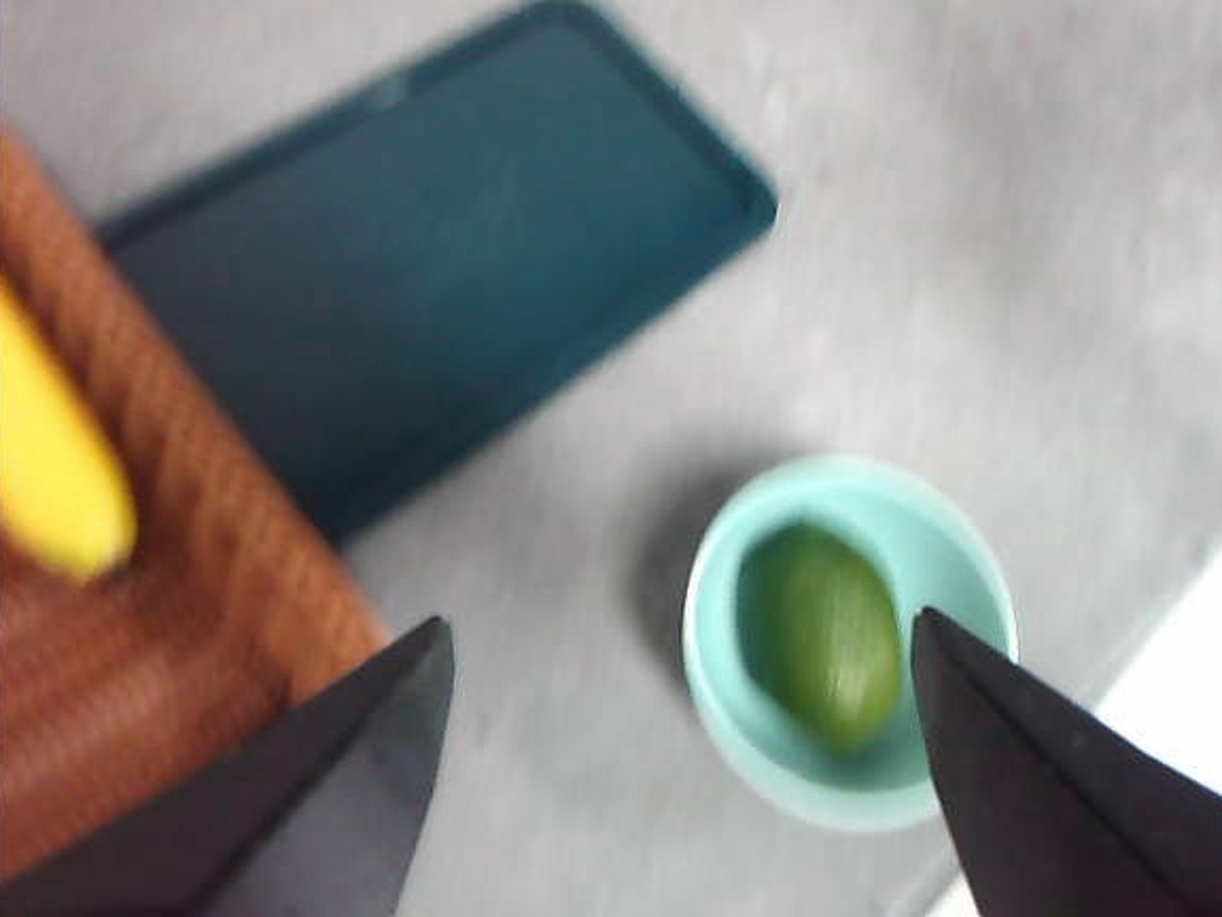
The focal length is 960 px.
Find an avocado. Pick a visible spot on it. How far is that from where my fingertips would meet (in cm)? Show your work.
Where the fingertips would meet: pixel (694, 640), depth ≈ 12.3 cm
Avocado: pixel (819, 631), depth ≈ 34.9 cm
Ahead = object depth − fingertip depth = 34.9 − 12.3 = 22.6 cm
Right of the fingertips ≈ 4.7 cm
Down from the fingertips ≈ 5.1 cm
Total distance = √(ahead² + right² + down²) = √(22.6² + 4.7² + 5.1²) = 23.6 cm
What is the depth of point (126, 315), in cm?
30.9
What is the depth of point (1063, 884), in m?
0.084
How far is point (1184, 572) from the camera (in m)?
0.437
